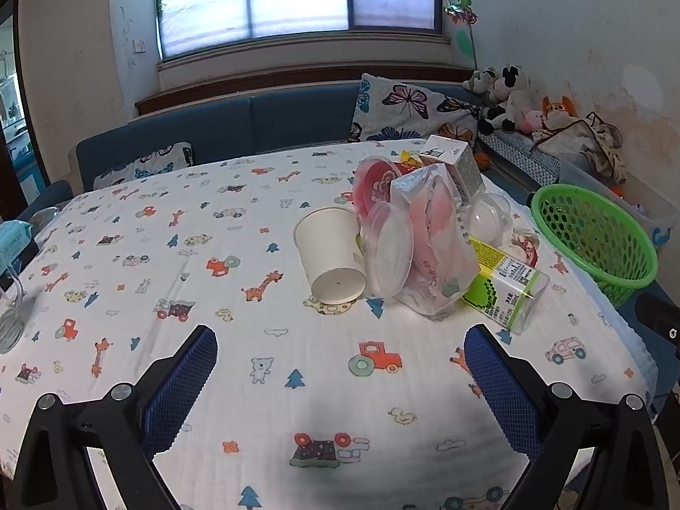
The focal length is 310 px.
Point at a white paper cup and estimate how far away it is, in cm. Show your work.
Position in the image: (326, 236)
Edges: (320, 209), (343, 303)
Apparent size = sqrt((343 - 320)^2 + (303 - 209)^2) = 97 px
True size ≈ 10.1 cm
Distance = focal length * true size / apparent size = 310 * 10.1 / 97 = 32.3 cm
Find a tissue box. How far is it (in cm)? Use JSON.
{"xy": [456, 153], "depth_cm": 36.5}
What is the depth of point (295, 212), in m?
0.450
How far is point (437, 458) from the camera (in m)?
0.170
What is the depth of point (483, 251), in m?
0.271
